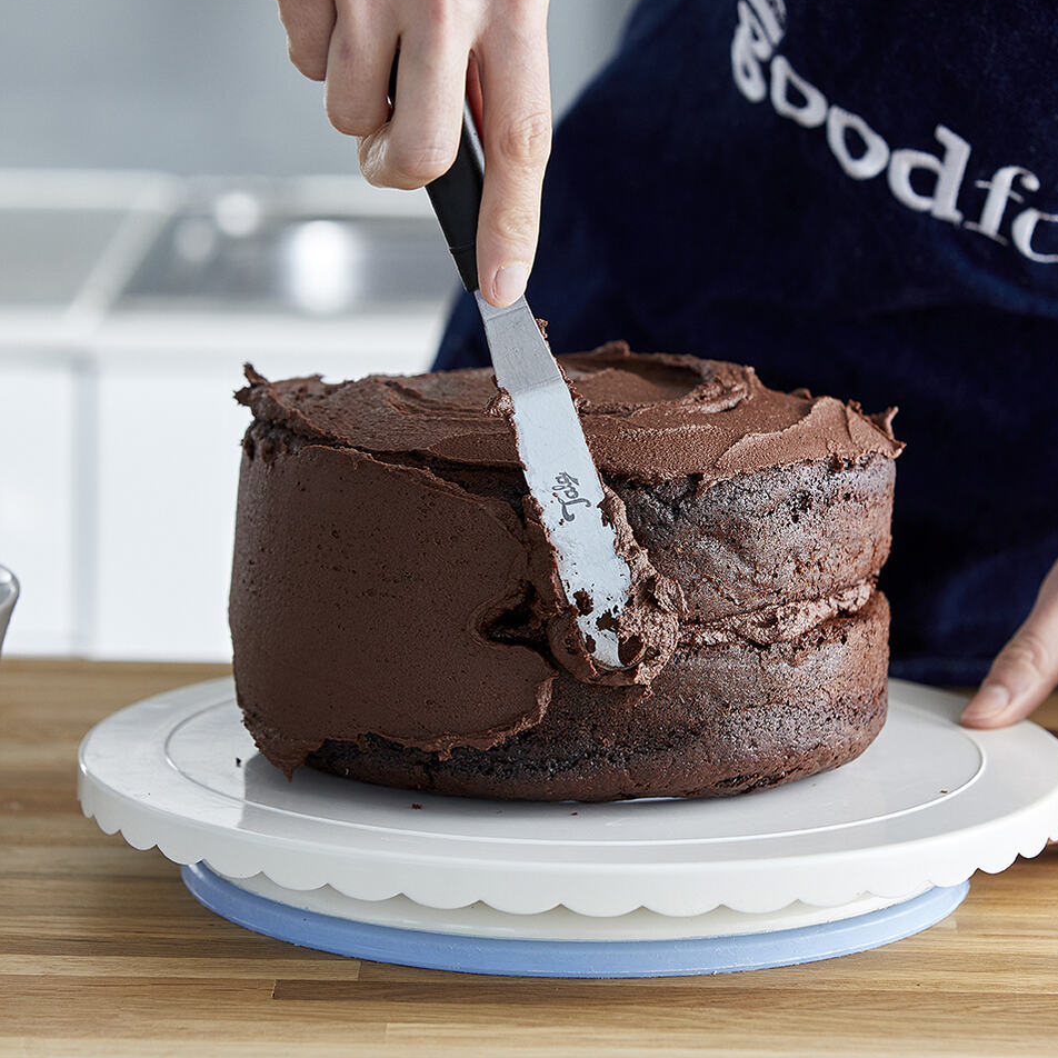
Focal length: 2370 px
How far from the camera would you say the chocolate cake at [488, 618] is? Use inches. 27.9 inches
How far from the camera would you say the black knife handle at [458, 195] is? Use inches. 27.1 inches
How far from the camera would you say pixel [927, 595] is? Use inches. 40.2 inches
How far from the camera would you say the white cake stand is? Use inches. 26.5 inches
